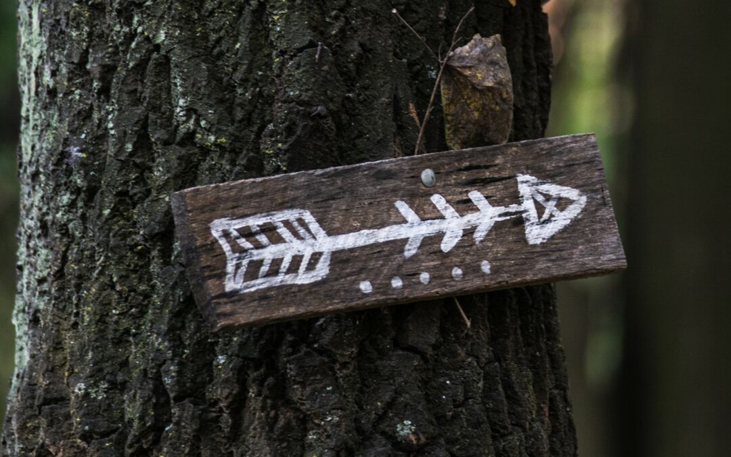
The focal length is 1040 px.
[request] how far apart the weathered wood plank seen at (395, 232) and the dry brown leaf seen at (476, 94)
[reply] 13.8cm
[request] how far apart the thin twig seen at (438, 80) and the point at (378, 54)
[reply] 5.9cm
[request] how far apart the point at (227, 222) and the point at (319, 392)
[reply] 15.6cm
[request] Give me the range from the camera to the dry brown leaf seen at (476, 94).
[reply] 86.4cm
[request] Range to the point at (204, 66)?
[reply] 87.4cm
